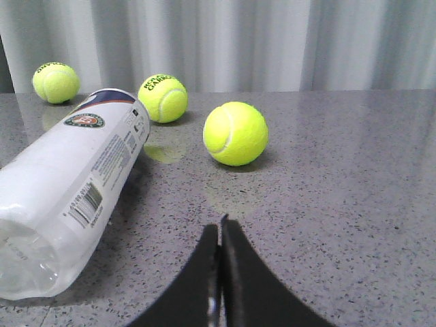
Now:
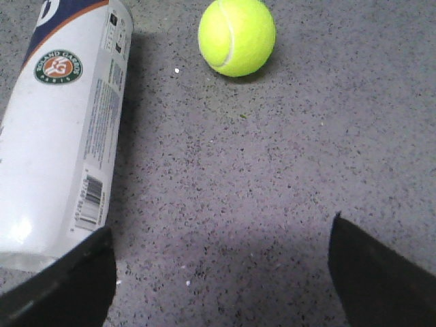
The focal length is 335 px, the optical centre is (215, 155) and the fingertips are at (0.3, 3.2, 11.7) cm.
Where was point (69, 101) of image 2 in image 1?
[88, 136]
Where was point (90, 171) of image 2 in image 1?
[94, 181]
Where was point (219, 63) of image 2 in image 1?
[221, 148]
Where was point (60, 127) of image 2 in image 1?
[77, 147]
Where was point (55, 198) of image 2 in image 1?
[57, 183]
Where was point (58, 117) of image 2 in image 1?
[77, 141]
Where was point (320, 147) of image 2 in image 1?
[321, 212]
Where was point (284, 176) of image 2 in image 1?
[287, 231]
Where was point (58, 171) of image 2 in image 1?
[66, 168]
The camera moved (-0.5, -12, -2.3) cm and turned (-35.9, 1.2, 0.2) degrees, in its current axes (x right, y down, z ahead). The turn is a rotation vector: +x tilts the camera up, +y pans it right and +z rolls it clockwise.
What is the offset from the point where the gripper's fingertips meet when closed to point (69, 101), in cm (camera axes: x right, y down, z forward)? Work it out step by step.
Match in image 1: (88, 136)
Lens distortion: small
Without the rotation = (88, 136) rotated by (35.9, -1.2, -0.2) degrees = (41, -119)
Disparity in y = -119 - 101 = -220 px
Pixels from centre = -119 - 155 = -274 px
Depth = (focal length · move down - pixels from centre · move ahead) / disparity = (335 · (-12) - (-274) · (-2.3)) / (-220) = (-4020 - 630.2) / (-220) = -4650.2 / (-220) = 21.1 cm
Right of the camera = (x - centre x) · depth / focal length = (69 - 215) · 21.1 / 335 = -9.2 cm
Down from the camera = (y - centre y) · depth / focal length = (101 - 155) · 21.1 / 335 = -3.4 cm
Offset = (right, down, depth) - fingertips = (-9.2, -3.4, 21.1) - (0.3, 3.2, 11.7) = (-9.5, -6.6, 9.4) cm
Between the fingers? no
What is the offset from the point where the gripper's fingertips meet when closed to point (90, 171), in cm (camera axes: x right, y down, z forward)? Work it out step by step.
Match in image 1: (94, 181)
Lens distortion: small
Without the rotation = (94, 181) rotated by (35.9, -1.2, -0.2) degrees = (64, -50)
Disparity in y = -50 - 171 = -221 px
Pixels from centre = -50 - 155 = -205 px
Depth = (focal length · move down - pixels from centre · move ahead) / disparity = (335 · (-12) - (-205) · (-2.3)) / (-221) = (-4020 - 471.5) / (-221) = -4491.5 / (-221) = 20.3 cm
Right of the camera = (x - centre x) · depth / focal length = (90 - 215) · 20.3 / 335 = -7.6 cm
Down from the camera = (y - centre y) · depth / focal length = (171 - 155) · 20.3 / 335 = 1.0 cm
Offset = (right, down, depth) - fingertips = (-7.6, 1.0, 20.3) - (0.3, 3.2, 11.7) = (-7.9, -2.2, 8.6) cm
Between the fingers? no
